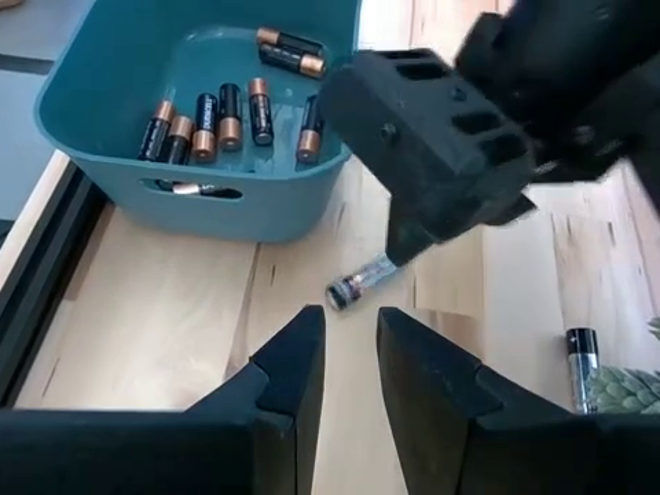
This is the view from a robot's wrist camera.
Between the surface at <571, 376> and the surface at <233, 319>, what's the distance?
(A) 124 millimeters (B) 179 millimeters
(B)
Of the surface at <355, 187> and the surface at <618, 118>, which has the smaller depth?
(A) the surface at <355, 187> (B) the surface at <618, 118>
(B)
how far away is the surface at <509, 300> from the camera in this shot
(A) 252 millimeters (B) 490 millimeters
(A)
